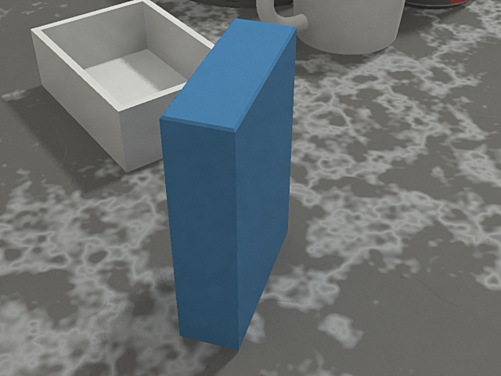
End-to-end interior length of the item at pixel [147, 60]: 93 millimetres
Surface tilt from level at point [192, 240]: 90°
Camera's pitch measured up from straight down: 51°
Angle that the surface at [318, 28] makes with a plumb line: 5°
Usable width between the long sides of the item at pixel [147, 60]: 63 millimetres
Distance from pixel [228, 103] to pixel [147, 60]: 225 millimetres
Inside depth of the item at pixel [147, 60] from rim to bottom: 31 millimetres
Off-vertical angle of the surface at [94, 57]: 0°
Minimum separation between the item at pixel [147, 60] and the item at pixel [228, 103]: 61 millimetres
